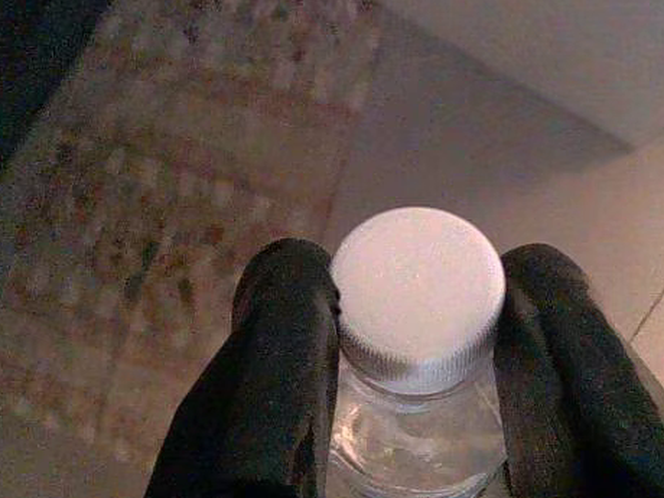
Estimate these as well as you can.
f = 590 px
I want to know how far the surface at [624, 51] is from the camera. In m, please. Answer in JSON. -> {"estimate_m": 0.452}
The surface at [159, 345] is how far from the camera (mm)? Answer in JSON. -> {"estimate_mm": 732}
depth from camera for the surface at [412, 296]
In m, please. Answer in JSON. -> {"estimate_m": 0.090}
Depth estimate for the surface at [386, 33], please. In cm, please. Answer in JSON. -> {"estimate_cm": 69.3}
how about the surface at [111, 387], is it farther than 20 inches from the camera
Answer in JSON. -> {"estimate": true}
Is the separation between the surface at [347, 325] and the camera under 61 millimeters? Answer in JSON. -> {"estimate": false}
